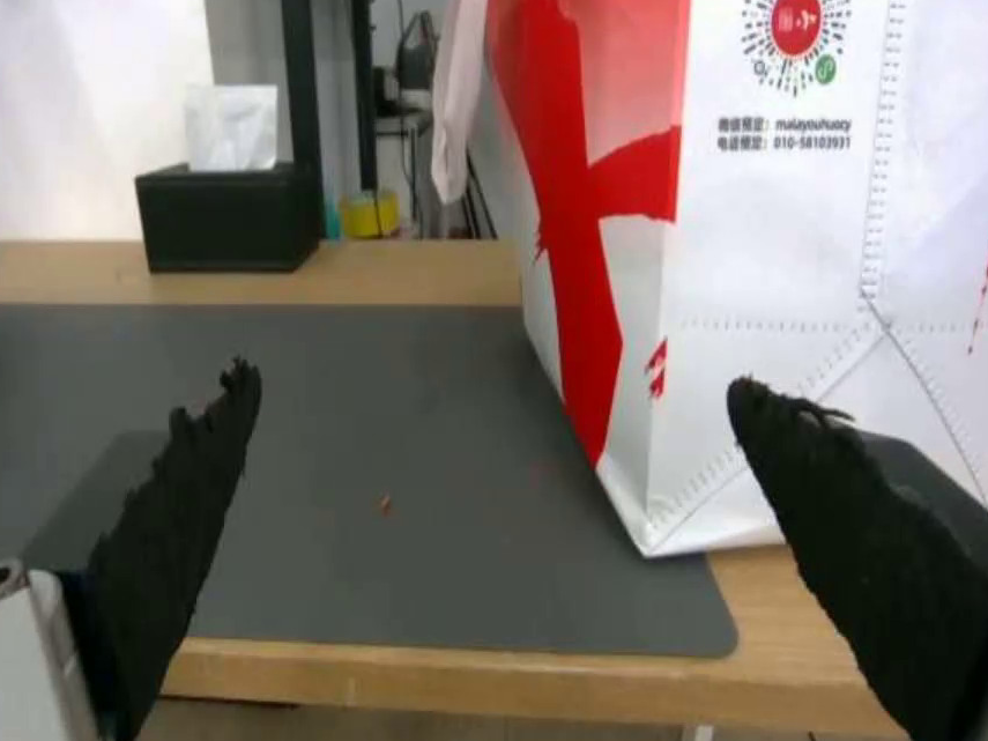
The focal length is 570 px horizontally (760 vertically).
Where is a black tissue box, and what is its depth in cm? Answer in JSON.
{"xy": [236, 221], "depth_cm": 71.7}
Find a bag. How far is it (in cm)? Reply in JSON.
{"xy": [741, 165], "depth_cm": 24.9}
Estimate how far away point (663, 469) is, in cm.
28.3
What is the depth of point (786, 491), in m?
0.103
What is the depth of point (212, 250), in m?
0.729
